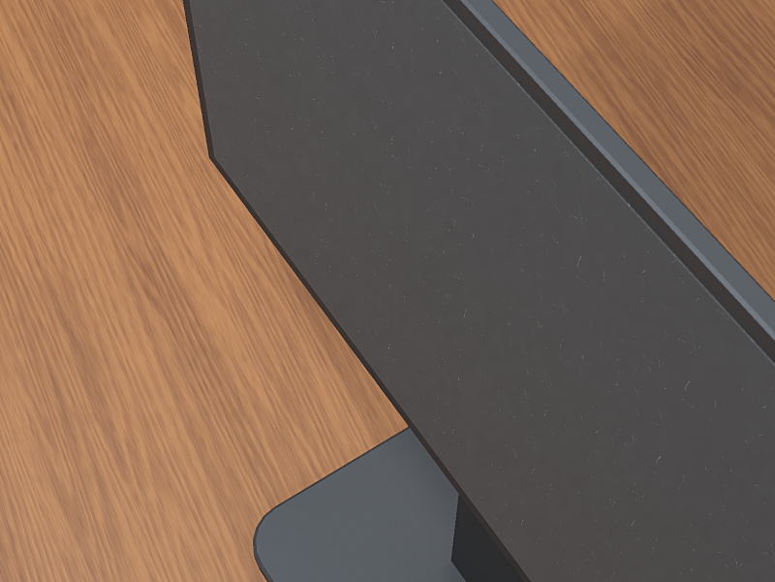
distance from the surface at (x=412, y=527) to the surface at (x=275, y=6) is roughly 0.35 m
The camera is separated from the surface at (x=312, y=491) by 0.82 m.
Measured point to point, the surface at (x=637, y=535) and the surface at (x=238, y=210) are 0.48 m apart.
